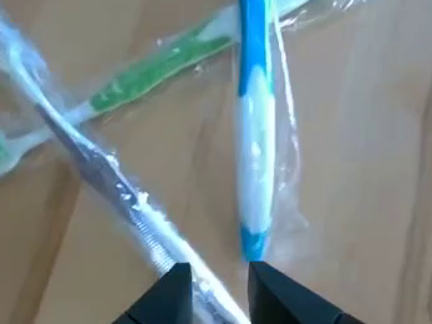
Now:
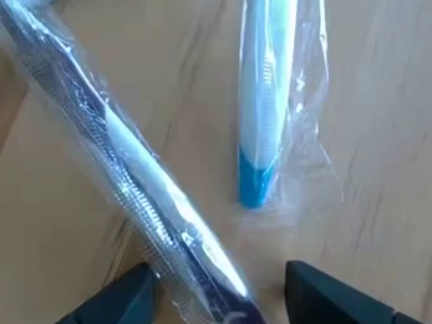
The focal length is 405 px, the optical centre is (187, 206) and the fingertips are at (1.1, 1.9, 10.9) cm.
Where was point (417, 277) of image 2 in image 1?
[388, 307]
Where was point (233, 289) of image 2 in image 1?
out of view
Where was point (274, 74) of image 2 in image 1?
[261, 162]
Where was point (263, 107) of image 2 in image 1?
[255, 188]
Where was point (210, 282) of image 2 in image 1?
[222, 320]
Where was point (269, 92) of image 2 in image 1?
[258, 176]
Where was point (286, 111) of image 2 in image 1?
[273, 189]
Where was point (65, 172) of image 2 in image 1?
[113, 245]
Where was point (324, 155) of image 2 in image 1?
[304, 221]
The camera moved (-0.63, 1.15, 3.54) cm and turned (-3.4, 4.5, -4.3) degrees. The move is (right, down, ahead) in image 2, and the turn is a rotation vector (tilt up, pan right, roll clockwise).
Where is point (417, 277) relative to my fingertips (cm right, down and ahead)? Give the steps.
Match in image 1: (388, 307)
Lens distortion: small
Without the rotation = (388, 307) rotated by (3.4, -4.5, 4.3) degrees = (341, 292)
Disparity in x = 341 - 417 = -76 px
Pixels from centre = 341 - 187 = 154 px
Depth = (focal length × move right - pixels from centre × move ahead) / disparity = (405 × (-0.63) - 154 × 3.54) / (-76) = (-255.15 - 545.16) / (-76) = -800.31 / (-76) = 10.5 cm
Right of the camera = (x - centre x) × depth / focal length = (417 - 187) × 10.5 / 405 = 6.0 cm
Down from the camera = (y - centre y) × depth / focal length = (277 - 206) × 10.5 / 405 = 1.8 cm
Offset = (right, down, depth) - fingertips = (6.0, 1.8, 10.5) - (1.1, 1.9, 10.9) = (4.9, -0.1, -0.4) cm
Would closing now pinch that exact spot? maybe
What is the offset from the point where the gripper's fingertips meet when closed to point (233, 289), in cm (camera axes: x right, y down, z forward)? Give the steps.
Match in image 1: out of view, so can't triangulate
Depth ≈ 9.7 cm
Right of the camera = (x - centre x) × depth / focal length = (233 - 187) × 9.7 / 405 = 1.1 cm
Down from the camera = (y - centre y) × depth / focal length = (289 - 206) × 9.7 / 405 = 2.0 cm
Offset = (right, down, depth) - fingertips = (1.1, 2.0, 9.7) - (1.1, 1.9, 10.9) = (0.0, 0.1, -1.2) cm
Would closing now pinch that exact spot? yes
